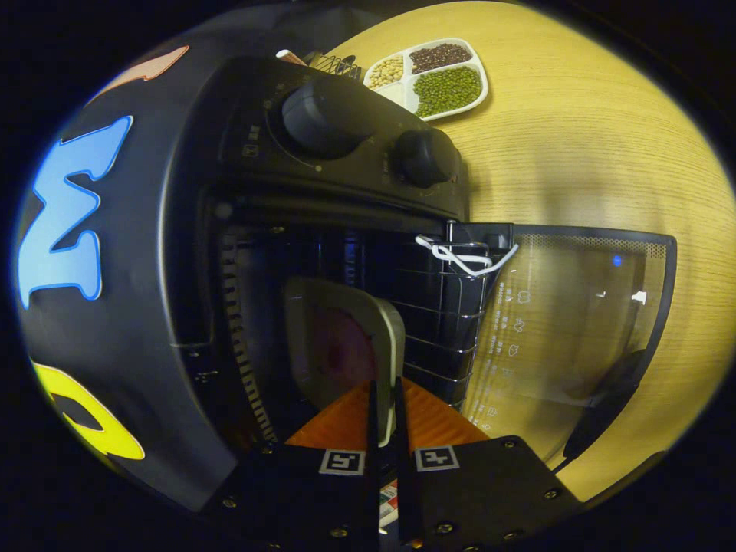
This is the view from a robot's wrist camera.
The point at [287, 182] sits 7 cm from the camera.
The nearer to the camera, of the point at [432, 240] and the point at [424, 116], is the point at [432, 240].
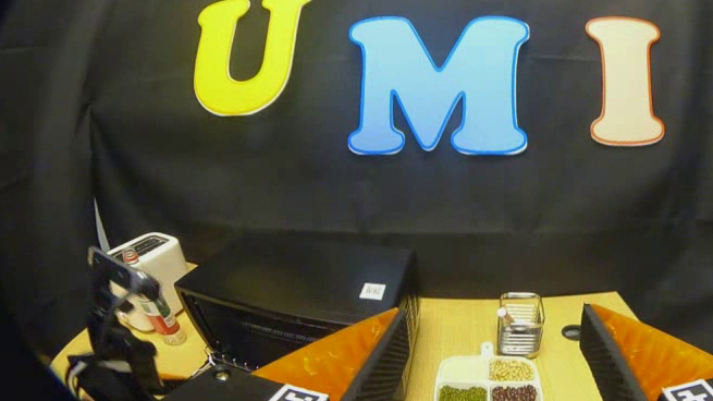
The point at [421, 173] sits 65 cm from the camera.
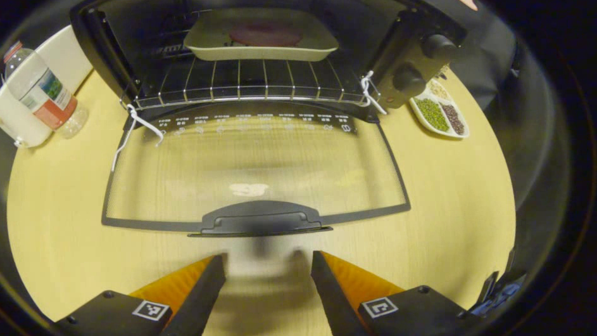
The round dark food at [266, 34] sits 18 cm from the camera.
